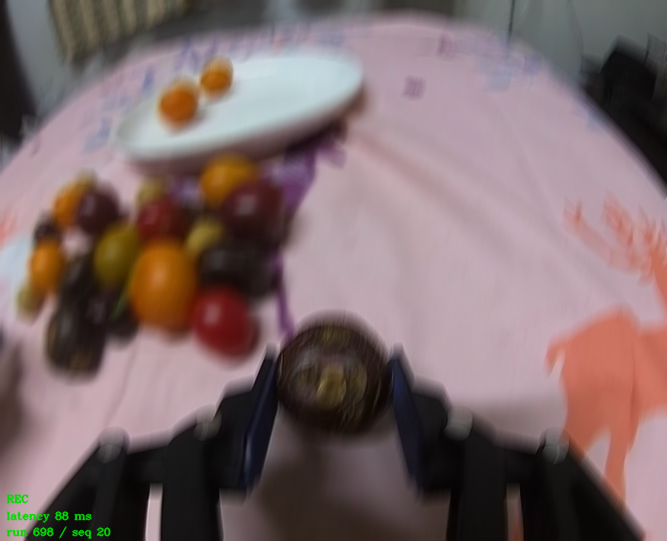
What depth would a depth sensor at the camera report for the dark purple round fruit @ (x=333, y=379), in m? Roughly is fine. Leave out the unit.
0.10
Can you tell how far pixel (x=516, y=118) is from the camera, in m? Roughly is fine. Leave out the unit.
0.26
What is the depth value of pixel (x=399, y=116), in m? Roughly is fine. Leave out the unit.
0.28
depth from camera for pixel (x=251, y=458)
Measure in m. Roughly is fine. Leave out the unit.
0.07
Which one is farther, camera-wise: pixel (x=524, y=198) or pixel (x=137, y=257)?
pixel (x=524, y=198)
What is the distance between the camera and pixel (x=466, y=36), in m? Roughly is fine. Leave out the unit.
0.47
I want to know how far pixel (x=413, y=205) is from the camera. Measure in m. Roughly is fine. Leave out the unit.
0.20
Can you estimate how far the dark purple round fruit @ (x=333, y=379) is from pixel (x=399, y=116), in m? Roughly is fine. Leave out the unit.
0.25
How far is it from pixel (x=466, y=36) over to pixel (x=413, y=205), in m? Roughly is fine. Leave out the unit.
0.51
